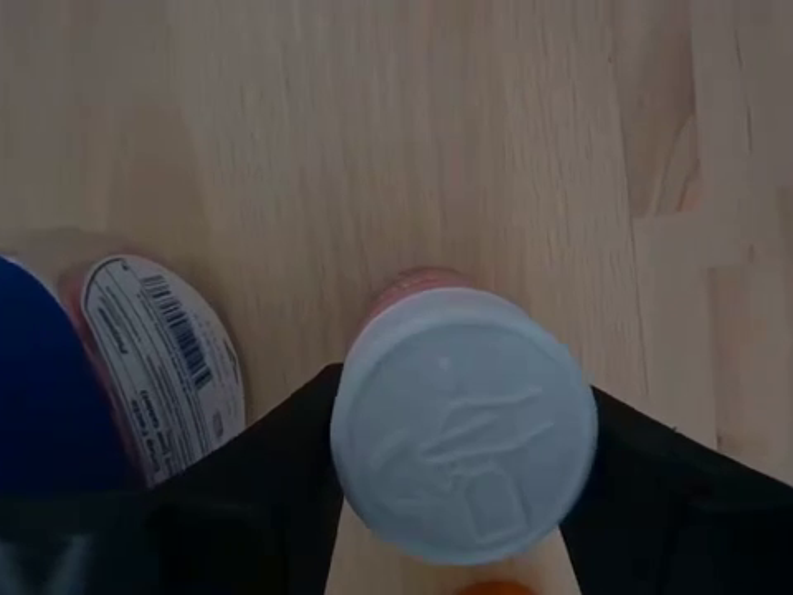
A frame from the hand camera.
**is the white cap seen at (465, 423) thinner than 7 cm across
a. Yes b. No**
a.

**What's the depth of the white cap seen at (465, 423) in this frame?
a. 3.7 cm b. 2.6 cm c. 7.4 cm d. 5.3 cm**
c.

